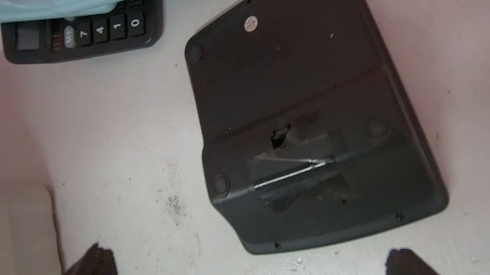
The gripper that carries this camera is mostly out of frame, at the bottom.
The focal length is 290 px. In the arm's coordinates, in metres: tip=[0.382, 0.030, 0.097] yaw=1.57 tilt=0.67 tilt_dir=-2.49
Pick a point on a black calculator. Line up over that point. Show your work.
Black calculator: pixel (308, 113)
Going straight down, the gripper lands at: (311, 209)
Error right in the image: about 0.002 m
Error up in the image: about 0.048 m
Image right, in the arm's axes = (cos(yaw), sin(yaw)) = (cos(1.57), sin(1.57)) = (0.001, 1.000)
Image up, in the arm's axes = (-sin(yaw), cos(yaw)) = (-1.000, 0.001)
Move = error right * image right + error up * image up = 0.002 * (0.001, 1.000) + 0.048 * (-1.000, 0.001) = (-0.048, 0.002) m
Target = tip + move = (0.382, 0.030) + (-0.048, 0.002) = (0.334, 0.032) m
Length of the move = sqrt((-0.048)^2 + 0.002^2) = 0.048 m
Already lined up (within 0.02 m)? 0.048 >= 0.02, so no
